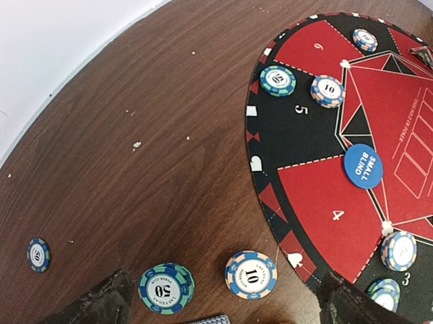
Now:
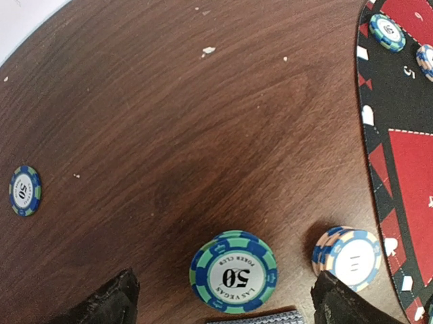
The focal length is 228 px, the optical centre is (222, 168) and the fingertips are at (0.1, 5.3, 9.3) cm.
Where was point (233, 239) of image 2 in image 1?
[157, 268]
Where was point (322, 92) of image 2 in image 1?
[217, 156]
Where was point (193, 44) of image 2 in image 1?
[127, 141]
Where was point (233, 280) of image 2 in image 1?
[161, 292]
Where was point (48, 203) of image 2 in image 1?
[55, 261]
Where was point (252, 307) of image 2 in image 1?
[176, 309]
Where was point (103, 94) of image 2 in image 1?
[78, 185]
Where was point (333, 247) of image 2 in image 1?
[230, 267]
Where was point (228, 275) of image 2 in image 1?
[158, 289]
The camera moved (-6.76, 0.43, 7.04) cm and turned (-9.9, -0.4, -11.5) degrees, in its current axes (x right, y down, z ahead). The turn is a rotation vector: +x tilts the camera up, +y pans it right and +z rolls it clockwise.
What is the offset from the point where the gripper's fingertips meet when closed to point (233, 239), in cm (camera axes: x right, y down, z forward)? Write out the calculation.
In image 1: (157, 268)
Lens distortion: too large to triangulate
Estimated depth ≈ 10.3 cm
Right of the camera = (x − centre x) × depth / focal length = (233 − 222) × 10.3 / 228 = 0.5 cm
Down from the camera = (y − centre y) × depth / focal length = (239 − 168) × 10.3 / 228 = 3.2 cm
From the fingertips = (right, down, depth) − fingertips = (0.5, 3.2, 10.3) − (0.1, 5.3, 9.3) = (0.4, -2.1, 1.0) cm
Would closing now pinch that exact spot? no
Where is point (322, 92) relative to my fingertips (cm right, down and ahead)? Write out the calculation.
In image 1: (217, 156)
Lens distortion: too large to triangulate
Estimated depth ≈ 14.3 cm
Right of the camera ≈ 7.0 cm
Down from the camera ≈ -5.4 cm
From the fingertips = (right, down, depth) − fingertips = (7.0, -5.4, 14.3) − (0.1, 5.3, 9.3) = (6.9, -10.7, 5.0) cm
Would closing now pinch that exact spot? no
